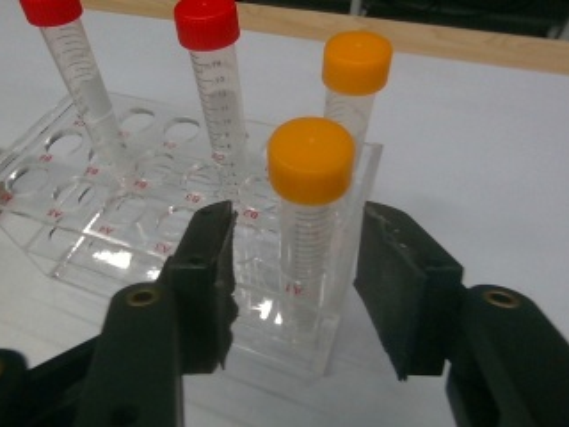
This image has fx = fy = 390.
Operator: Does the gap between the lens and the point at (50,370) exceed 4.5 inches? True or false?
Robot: False.
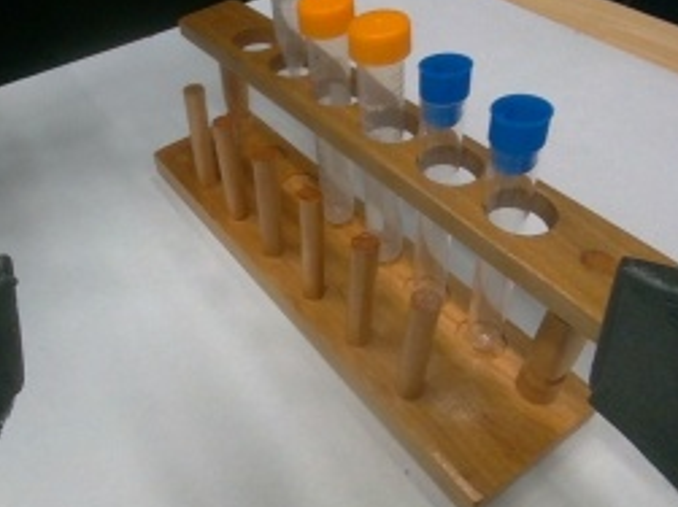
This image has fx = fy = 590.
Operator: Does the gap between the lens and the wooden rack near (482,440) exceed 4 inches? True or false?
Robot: True.
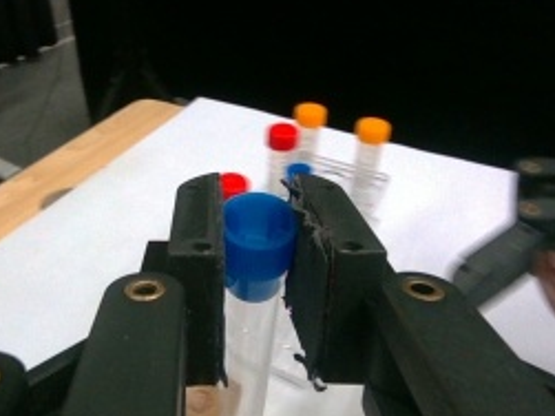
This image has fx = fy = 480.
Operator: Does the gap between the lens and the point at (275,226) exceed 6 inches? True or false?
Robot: False.
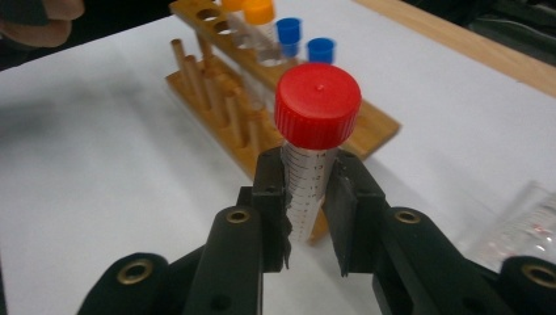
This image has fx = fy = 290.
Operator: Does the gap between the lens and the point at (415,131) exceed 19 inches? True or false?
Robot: False.
